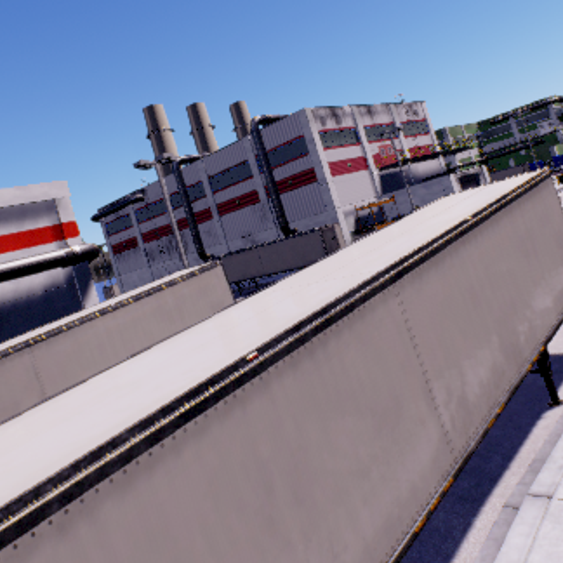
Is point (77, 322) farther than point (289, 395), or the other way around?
point (77, 322)

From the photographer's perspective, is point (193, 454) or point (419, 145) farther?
point (419, 145)

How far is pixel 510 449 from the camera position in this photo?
10014mm

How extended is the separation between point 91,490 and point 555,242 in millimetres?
10999

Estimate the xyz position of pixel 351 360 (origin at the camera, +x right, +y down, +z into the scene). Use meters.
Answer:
(0.80, 0.86, 6.55)

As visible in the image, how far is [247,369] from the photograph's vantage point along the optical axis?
5.40 metres

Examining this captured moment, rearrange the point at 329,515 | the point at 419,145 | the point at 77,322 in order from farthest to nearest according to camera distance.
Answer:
1. the point at 419,145
2. the point at 77,322
3. the point at 329,515

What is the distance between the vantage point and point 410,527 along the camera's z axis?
6821mm

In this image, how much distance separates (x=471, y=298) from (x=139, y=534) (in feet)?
20.5

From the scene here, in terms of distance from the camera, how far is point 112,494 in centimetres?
432

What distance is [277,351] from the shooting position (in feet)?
18.7

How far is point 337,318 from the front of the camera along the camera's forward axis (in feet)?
21.2

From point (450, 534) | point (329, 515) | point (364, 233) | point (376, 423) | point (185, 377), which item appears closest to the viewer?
point (185, 377)

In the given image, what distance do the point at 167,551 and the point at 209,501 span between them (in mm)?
496

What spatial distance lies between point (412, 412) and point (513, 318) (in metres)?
3.67

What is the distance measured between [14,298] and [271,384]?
27.8 meters

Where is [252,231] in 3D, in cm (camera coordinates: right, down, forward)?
(-314, -565, 6017)

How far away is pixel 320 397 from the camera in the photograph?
608 centimetres

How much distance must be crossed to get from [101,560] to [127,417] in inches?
40.9

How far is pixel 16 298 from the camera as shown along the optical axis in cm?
2964

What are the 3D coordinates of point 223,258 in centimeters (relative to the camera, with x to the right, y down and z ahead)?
(-556, -249, 5296)

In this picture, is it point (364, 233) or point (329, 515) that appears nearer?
point (329, 515)

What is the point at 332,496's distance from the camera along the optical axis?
599cm
